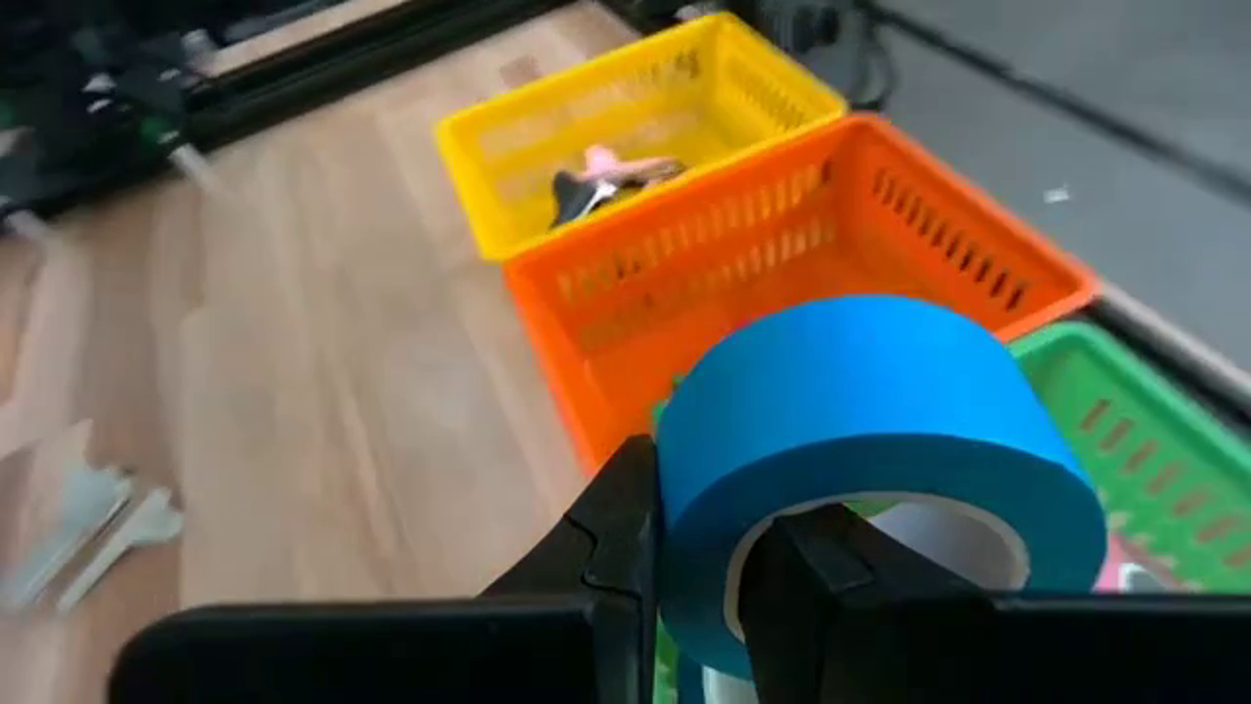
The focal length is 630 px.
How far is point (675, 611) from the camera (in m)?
0.089
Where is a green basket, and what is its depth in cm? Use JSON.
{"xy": [1165, 462], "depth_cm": 15.5}
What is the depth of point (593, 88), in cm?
31.5
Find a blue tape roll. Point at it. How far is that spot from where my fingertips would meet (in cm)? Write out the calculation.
Where the fingertips would meet: pixel (701, 459), depth ≈ 10.9 cm
Blue tape roll: pixel (862, 399), depth ≈ 7.2 cm
Ahead = object depth - fingertip depth = 7.2 - 10.9 = -3.7 cm
Right of the fingertips ≈ 1.5 cm
Down from the fingertips ≈ -1.3 cm
Straight-line distance = √(ahead² + right² + down²) = √((-3.7)² + 1.5² + (-1.3)²) = 4.2 cm
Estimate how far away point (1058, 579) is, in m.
0.087
